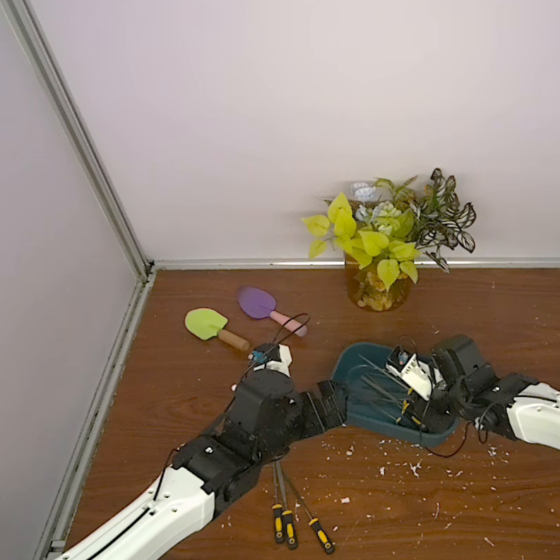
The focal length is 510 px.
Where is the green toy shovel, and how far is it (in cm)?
(207, 325), 112.6 cm
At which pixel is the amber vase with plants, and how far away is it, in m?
(385, 227), 1.038 m
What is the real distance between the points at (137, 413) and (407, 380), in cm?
54.5
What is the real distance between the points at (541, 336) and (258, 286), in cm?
64.5
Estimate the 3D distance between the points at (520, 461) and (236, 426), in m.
0.551
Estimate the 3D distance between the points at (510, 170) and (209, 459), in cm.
82.5
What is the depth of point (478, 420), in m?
0.666
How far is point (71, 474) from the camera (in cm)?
96.9
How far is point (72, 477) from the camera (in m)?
0.963
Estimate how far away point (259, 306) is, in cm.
116.5
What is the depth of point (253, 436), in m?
0.604
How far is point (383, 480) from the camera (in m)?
0.905
